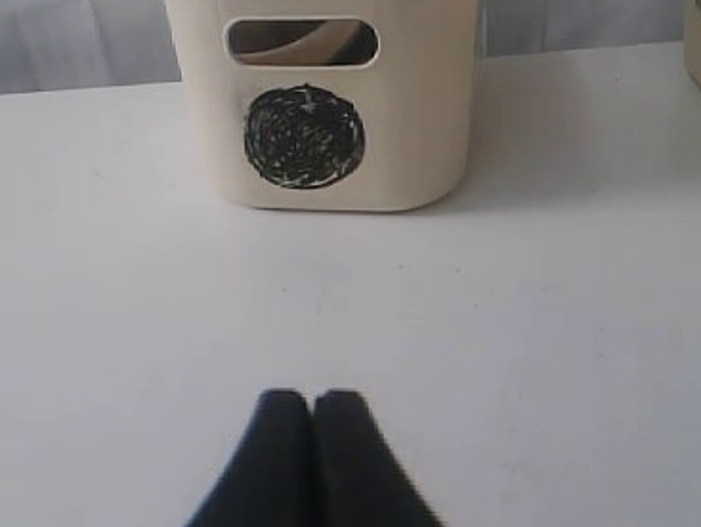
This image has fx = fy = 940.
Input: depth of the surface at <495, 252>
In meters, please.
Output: 0.489m
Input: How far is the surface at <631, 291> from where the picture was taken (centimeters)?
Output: 45.4cm
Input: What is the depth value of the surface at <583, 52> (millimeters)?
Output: 706mm
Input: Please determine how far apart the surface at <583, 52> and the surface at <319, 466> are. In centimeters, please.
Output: 66.0cm
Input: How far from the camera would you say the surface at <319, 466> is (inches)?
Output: 3.8in
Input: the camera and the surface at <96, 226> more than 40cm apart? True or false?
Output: True
